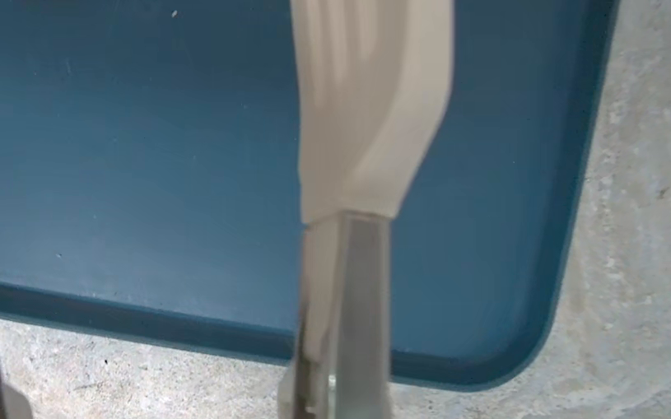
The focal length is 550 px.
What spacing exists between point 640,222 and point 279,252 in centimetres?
16.1

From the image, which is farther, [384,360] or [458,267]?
[458,267]

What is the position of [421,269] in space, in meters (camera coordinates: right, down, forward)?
(0.032, 0.023, 0.264)

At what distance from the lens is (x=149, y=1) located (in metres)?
0.21

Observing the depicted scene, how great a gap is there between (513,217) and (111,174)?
17.2 centimetres

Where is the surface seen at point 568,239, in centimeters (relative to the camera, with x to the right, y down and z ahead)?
(8.8, 1.0, 27.2)

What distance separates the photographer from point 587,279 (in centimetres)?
29.5

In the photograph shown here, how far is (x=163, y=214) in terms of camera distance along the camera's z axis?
223mm

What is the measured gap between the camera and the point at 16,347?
0.21 meters

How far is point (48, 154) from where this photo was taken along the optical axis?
0.20 metres

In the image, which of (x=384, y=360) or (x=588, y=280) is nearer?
(x=384, y=360)

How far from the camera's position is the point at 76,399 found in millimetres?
227

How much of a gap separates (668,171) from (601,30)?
7.1 cm

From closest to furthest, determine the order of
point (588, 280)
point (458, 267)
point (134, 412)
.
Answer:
point (134, 412), point (458, 267), point (588, 280)

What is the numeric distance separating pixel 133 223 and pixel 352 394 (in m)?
0.17

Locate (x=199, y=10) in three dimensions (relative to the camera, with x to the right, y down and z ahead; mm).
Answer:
(-54, -75, 214)

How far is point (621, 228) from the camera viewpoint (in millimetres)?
297

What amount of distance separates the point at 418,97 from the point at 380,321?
0.089 feet

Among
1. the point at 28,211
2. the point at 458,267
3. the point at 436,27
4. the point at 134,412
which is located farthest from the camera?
the point at 458,267

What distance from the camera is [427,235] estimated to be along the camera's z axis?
0.861 ft

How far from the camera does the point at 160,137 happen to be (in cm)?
21.7

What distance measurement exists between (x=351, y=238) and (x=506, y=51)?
20.4cm

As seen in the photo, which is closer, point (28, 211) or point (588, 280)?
point (28, 211)
